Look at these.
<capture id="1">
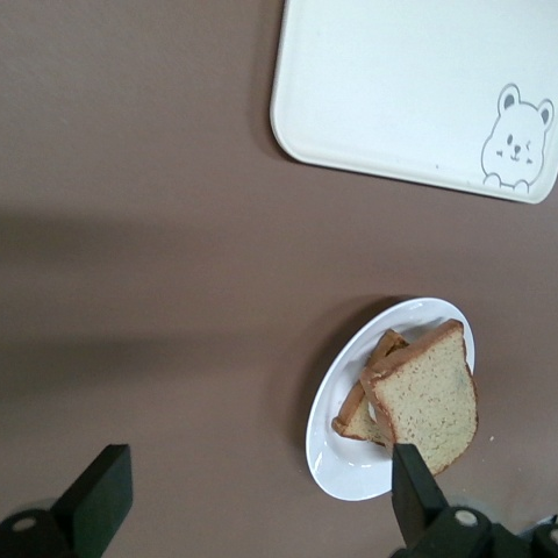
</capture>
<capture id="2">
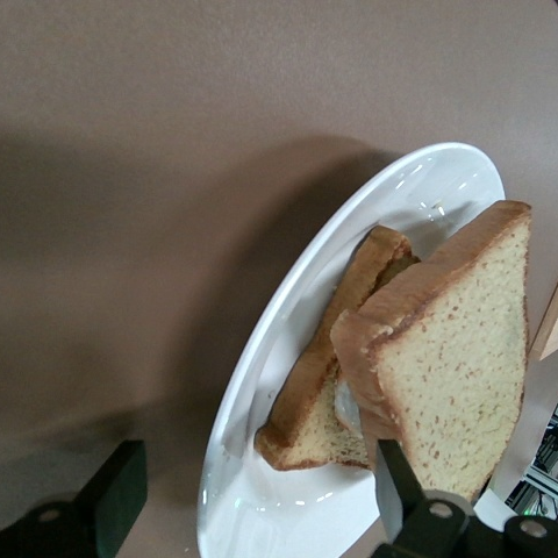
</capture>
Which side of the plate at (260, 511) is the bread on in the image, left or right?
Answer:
Right
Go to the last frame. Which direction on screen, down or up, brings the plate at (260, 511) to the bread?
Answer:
Up
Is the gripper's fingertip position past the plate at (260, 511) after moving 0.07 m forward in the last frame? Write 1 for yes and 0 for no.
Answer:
1
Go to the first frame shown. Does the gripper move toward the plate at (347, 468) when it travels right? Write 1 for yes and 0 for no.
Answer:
1
